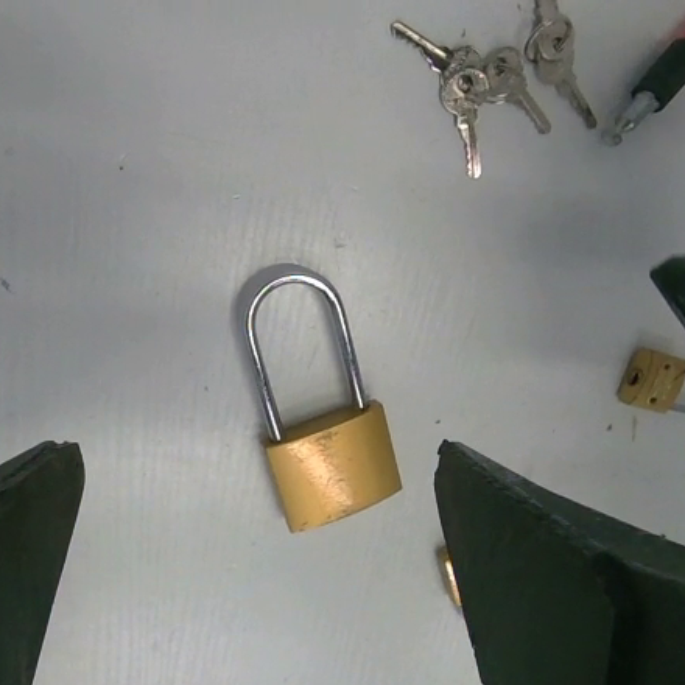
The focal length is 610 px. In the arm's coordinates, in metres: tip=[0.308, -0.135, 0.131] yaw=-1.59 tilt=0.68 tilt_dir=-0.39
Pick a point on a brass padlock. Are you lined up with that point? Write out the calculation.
Brass padlock: at (335, 467)
Spot straight below the gripper: (182, 358)
Error right in the picture ≈ 0.063 m
Error up in the picture ≈ -0.050 m
Picture right, in the arm's axes = (cos(yaw), sin(yaw)) = (cos(-1.59), sin(-1.59)) = (-0.019, -1.000)
Picture up, in the arm's axes = (-sin(yaw), cos(yaw)) = (1.000, -0.019)
Move = error right * picture right + error up * picture up = 0.063 * (-0.019, -1.000) + (-0.050) * (1.000, -0.019) = (-0.051, -0.062) m
New position = tip + move = (0.308, -0.135) + (-0.051, -0.062) = (0.257, -0.197) m
Distance to move = sqrt((-0.051)^2 + (-0.062)^2) = 0.080 m
Lined up (within 0.02 m)? 0.080 >= 0.02, so no
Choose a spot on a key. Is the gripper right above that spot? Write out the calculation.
Key: at (505, 69)
Spot straight below the gripper: (182, 358)
Error right in the picture ≈ 0.137 m
Error up in the picture ≈ 0.118 m
Picture right, in the arm's axes = (cos(yaw), sin(yaw)) = (cos(-1.59), sin(-1.59)) = (-0.019, -1.000)
Picture up, in the arm's axes = (-sin(yaw), cos(yaw)) = (1.000, -0.019)
Move = error right * picture right + error up * picture up = 0.137 * (-0.019, -1.000) + 0.118 * (1.000, -0.019) = (0.115, -0.139) m
New position = tip + move = (0.308, -0.135) + (0.115, -0.139) = (0.423, -0.274) m
Distance to move = sqrt(0.115^2 + (-0.139)^2) = 0.180 m
Lined up (within 0.02 m)? 0.180 >= 0.02, so no
